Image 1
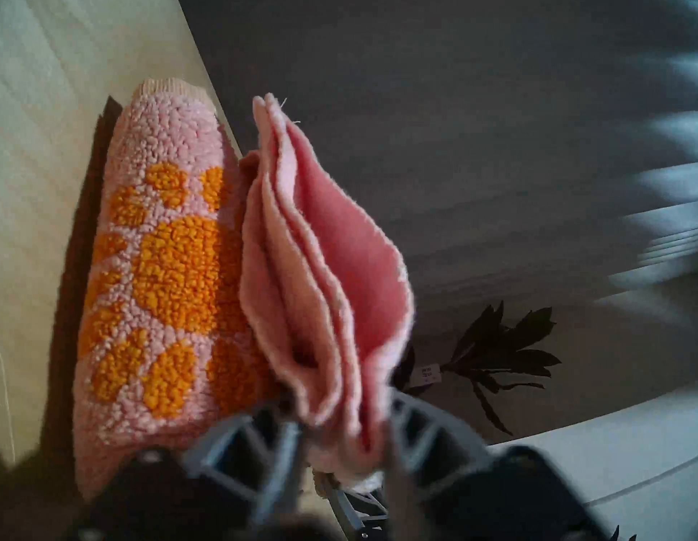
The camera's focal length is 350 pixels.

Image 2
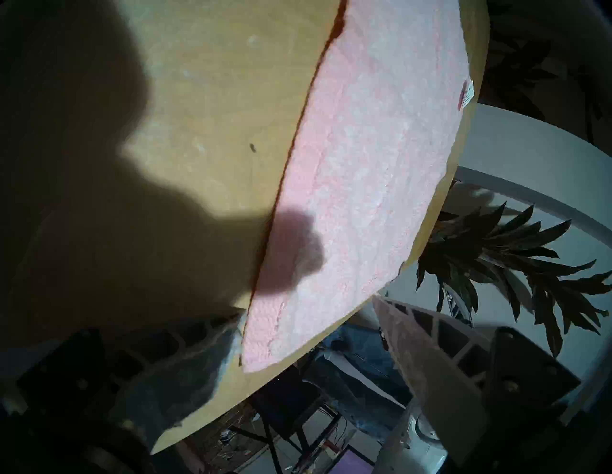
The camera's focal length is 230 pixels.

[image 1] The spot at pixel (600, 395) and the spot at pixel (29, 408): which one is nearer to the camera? The spot at pixel (29, 408) is closer to the camera.
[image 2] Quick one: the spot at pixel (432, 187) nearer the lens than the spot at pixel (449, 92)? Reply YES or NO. NO
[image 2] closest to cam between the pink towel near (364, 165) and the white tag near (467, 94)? The pink towel is nearer.
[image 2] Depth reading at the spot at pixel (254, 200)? Estimated at 9.2 cm.
